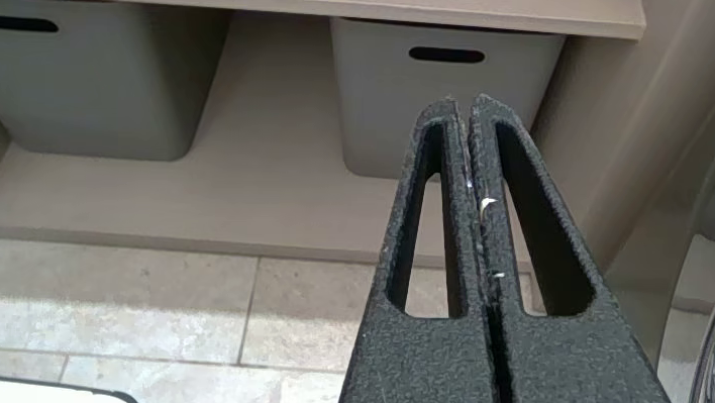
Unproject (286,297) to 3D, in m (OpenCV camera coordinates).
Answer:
(-0.091, 0.126, 0.891)

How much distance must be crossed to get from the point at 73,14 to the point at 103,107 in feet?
0.52

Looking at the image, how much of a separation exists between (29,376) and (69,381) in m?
0.05

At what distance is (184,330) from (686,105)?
652 mm

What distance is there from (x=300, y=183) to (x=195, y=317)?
225 millimetres

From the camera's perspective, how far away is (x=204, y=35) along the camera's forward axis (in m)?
0.96

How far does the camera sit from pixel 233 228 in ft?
2.97

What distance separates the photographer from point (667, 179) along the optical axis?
548 millimetres

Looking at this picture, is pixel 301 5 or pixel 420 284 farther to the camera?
pixel 420 284

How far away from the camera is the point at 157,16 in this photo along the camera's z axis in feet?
2.52

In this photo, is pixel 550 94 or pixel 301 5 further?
pixel 550 94

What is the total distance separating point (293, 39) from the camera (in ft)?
3.53

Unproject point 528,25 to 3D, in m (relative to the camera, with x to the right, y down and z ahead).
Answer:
(0.151, -0.154, 0.546)

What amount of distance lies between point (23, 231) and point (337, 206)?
42.2 cm

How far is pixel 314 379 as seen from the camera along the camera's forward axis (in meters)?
0.83

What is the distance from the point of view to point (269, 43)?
1070 millimetres

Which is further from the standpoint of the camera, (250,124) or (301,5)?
(250,124)

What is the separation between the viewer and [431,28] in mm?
664

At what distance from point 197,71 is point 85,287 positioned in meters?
0.33

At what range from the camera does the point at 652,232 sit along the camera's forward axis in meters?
0.56

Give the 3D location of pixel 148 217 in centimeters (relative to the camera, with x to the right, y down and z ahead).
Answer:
(-28.0, 2.0, 91.2)
